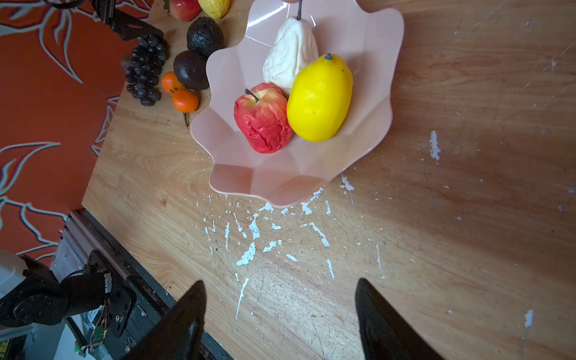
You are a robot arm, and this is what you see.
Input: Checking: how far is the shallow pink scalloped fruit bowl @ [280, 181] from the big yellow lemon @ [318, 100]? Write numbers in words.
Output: Nine centimetres
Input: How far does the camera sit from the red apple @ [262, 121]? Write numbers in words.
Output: Twenty-two centimetres
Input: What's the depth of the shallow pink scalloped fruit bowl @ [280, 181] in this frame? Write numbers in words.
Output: Twenty-three centimetres
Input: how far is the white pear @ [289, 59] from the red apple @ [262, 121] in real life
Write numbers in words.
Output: Seven centimetres
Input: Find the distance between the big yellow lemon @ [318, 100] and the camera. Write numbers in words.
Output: Eighteen centimetres
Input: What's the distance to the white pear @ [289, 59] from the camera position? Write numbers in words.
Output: Twenty-one centimetres
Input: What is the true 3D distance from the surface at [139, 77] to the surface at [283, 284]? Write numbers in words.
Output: Fifty-two centimetres
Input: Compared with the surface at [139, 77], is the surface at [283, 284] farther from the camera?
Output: No
